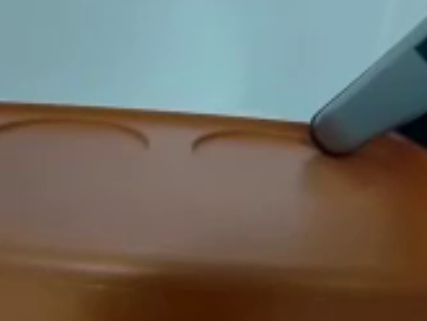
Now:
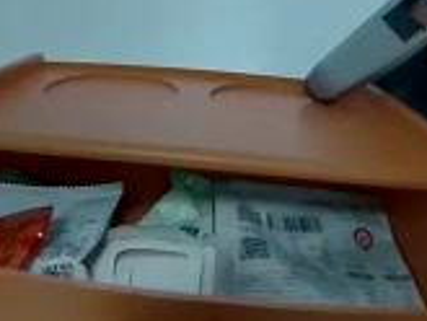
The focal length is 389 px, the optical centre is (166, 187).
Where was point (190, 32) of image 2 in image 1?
[156, 72]
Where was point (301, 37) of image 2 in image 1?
[274, 73]
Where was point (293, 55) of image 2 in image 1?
[266, 92]
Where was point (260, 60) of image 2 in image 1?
[231, 99]
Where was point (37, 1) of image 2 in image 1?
out of view
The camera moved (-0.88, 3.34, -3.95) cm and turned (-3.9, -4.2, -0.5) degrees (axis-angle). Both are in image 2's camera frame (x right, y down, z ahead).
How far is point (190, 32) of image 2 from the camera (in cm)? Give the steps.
In image 1: (156, 72)
Lens distortion: too large to triangulate
Depth by eye ≈ 51.1 cm
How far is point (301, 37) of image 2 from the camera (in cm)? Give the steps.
In image 1: (274, 73)
Lens distortion: too large to triangulate
Depth by eye ≈ 69.7 cm
